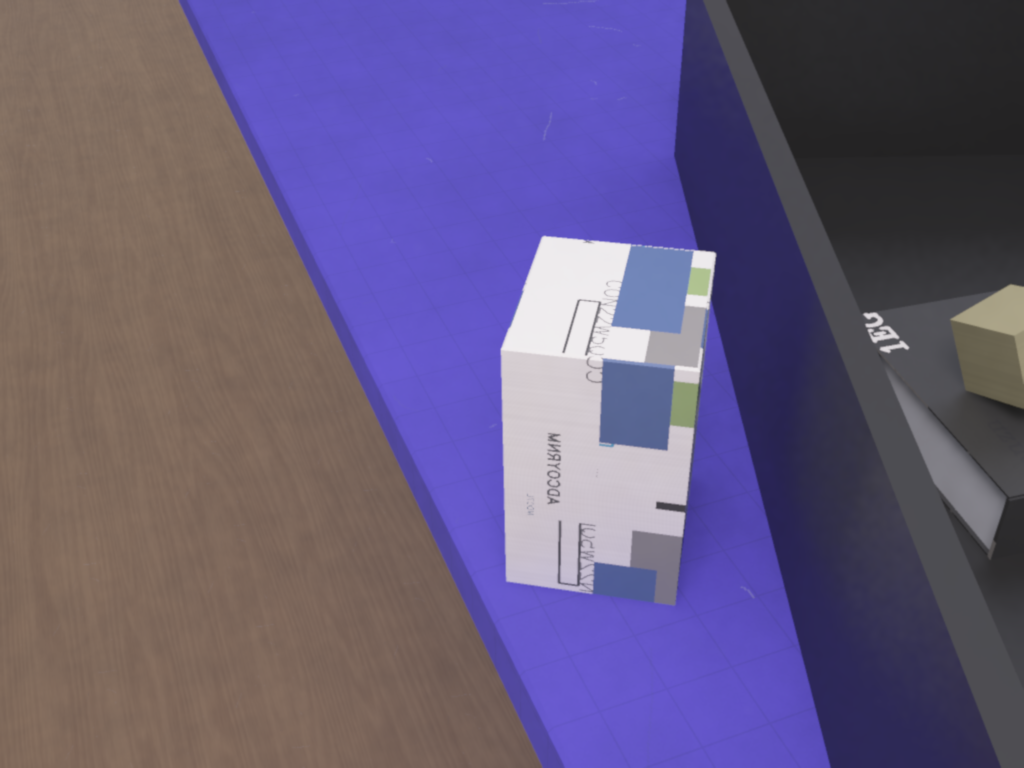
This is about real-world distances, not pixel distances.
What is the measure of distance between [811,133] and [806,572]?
15.12 inches

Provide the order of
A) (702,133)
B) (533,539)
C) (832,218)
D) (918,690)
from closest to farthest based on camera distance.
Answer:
(918,690) < (533,539) < (702,133) < (832,218)

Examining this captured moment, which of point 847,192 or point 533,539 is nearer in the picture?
point 533,539

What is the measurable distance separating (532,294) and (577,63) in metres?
0.495

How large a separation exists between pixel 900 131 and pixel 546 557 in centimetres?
42.0

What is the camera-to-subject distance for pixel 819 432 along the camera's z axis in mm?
398

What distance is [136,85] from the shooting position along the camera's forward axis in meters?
2.948

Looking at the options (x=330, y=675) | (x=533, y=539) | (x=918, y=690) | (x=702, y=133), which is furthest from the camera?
(x=330, y=675)

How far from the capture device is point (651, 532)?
42.5 centimetres

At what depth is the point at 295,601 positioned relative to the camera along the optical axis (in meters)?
1.579

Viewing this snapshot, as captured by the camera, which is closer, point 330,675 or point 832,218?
point 832,218

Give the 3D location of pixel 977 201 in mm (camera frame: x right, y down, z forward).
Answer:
(271, -106, 686)

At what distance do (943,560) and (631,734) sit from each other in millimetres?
144

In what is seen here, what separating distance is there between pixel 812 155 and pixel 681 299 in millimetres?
363

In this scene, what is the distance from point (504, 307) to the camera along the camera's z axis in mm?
610

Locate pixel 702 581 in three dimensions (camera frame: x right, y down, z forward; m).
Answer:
(0.074, 0.077, 0.457)

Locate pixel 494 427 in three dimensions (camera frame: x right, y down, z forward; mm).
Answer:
(-8, 20, 532)

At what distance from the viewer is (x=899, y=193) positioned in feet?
2.280

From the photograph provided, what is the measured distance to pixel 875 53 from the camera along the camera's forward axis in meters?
0.692

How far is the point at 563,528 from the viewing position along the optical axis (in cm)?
43.3

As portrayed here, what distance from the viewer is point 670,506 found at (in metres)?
0.416

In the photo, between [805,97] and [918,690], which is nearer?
[918,690]

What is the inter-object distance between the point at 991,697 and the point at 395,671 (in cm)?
127.8
